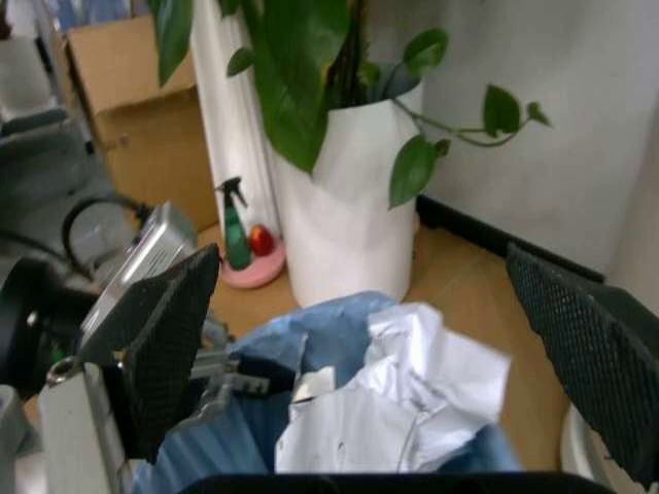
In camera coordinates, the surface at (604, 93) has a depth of 68 cm.
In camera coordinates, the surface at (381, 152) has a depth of 66 cm.
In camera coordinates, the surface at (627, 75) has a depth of 65 cm.
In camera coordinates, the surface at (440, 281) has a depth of 93 cm.
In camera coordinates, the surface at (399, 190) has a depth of 52 cm.
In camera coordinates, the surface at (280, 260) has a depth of 104 cm.
